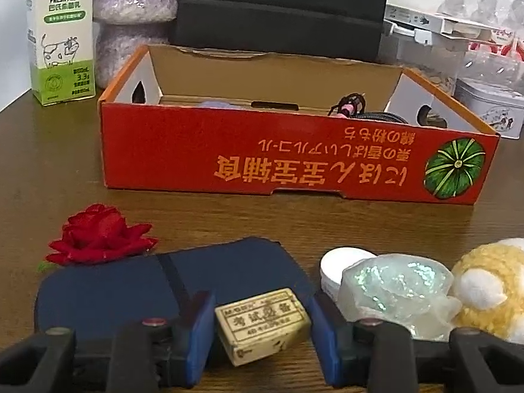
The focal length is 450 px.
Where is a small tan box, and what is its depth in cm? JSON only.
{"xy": [263, 323], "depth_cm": 14.7}
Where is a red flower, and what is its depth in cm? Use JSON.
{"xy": [104, 236], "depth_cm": 22.8}
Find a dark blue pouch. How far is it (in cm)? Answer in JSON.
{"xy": [148, 292], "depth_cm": 20.1}
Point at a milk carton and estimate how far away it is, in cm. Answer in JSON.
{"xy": [60, 13], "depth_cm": 44.5}
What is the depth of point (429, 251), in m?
0.307
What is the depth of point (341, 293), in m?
0.196
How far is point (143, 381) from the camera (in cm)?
7.5
